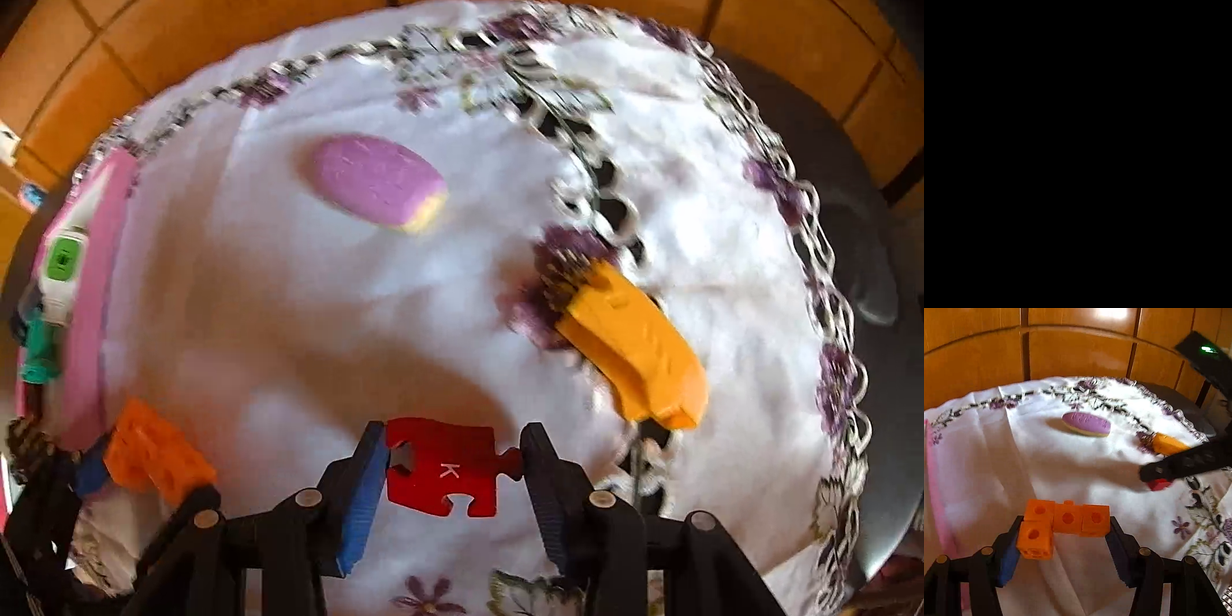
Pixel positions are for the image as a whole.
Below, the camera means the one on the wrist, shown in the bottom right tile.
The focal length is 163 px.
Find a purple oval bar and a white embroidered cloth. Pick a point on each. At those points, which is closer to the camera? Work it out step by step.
Purple oval bar: pixel (1086, 424), depth ≈ 22.0 cm
White embroidered cloth: pixel (1067, 463), depth ≈ 19.6 cm
Compare the depths: 19.6 < 22.0
Closer: white embroidered cloth
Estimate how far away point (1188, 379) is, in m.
0.612
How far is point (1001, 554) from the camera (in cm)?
7.2
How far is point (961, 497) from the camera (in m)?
0.151
